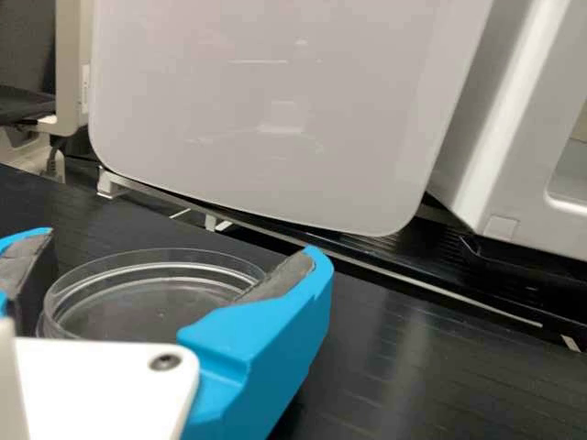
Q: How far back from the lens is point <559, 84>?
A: 9.9in.
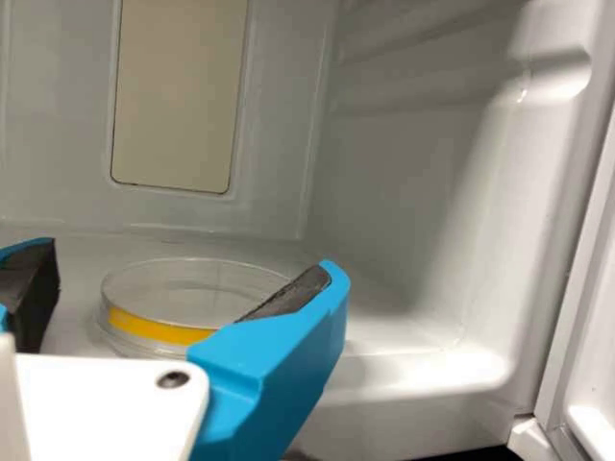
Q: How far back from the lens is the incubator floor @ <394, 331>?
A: 8.4in.
